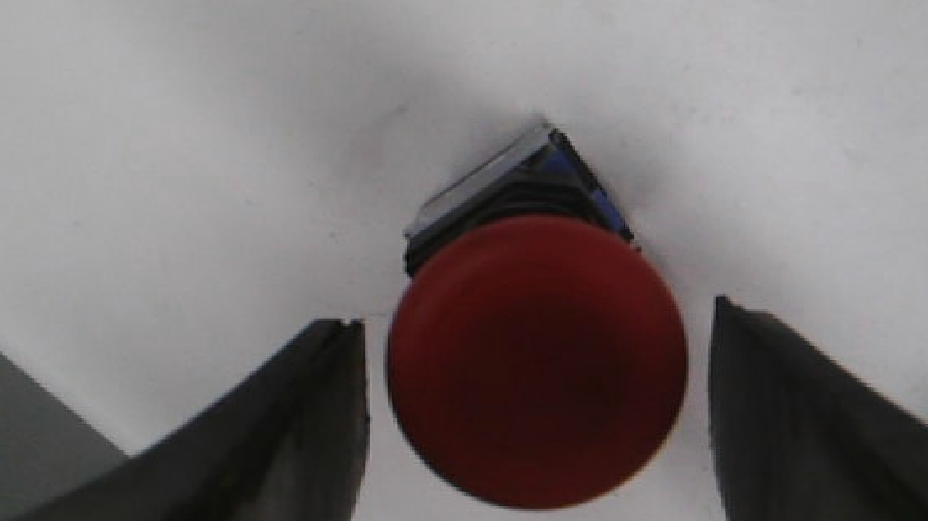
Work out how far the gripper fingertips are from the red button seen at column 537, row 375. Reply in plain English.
The gap between the jaw tips and the red button seen at column 537, row 375 is about 1.7 cm.
